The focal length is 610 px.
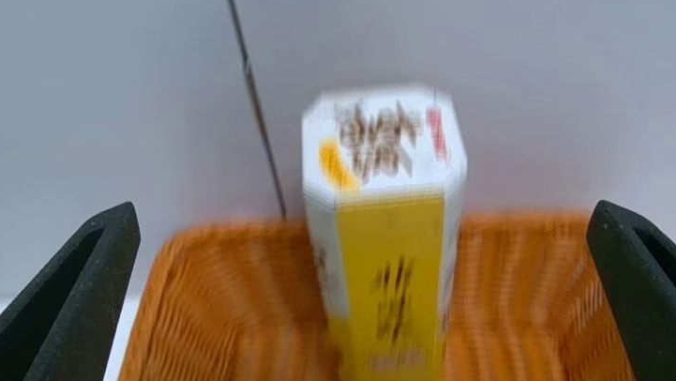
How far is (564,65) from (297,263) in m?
0.20

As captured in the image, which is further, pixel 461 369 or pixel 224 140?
pixel 461 369

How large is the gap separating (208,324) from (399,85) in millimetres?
203

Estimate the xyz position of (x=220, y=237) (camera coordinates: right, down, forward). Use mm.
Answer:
(-78, 32, 399)

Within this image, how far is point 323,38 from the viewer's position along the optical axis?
1.027ft

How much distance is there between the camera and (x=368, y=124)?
0.25 m

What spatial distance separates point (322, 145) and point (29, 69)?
0.19 metres

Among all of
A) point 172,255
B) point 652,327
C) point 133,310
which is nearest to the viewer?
point 652,327

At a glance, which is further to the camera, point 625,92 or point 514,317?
point 514,317

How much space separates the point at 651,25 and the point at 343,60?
0.15m

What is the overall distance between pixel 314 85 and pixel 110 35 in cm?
10.8

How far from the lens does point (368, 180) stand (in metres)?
0.23

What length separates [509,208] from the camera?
39.5cm

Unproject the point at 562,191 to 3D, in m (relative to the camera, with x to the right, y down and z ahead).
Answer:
(0.138, 0.002, 0.385)

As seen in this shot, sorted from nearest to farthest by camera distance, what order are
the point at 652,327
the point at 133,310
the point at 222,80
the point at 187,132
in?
the point at 652,327, the point at 222,80, the point at 187,132, the point at 133,310

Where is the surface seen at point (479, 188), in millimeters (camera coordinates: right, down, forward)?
(87, -1, 384)

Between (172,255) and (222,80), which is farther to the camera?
(172,255)

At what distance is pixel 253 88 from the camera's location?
1.094 ft

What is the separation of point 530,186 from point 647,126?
0.07 metres

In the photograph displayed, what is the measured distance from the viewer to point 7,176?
387mm

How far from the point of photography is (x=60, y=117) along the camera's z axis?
35.2 cm

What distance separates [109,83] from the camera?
1.094 ft

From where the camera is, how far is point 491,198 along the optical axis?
0.39 m
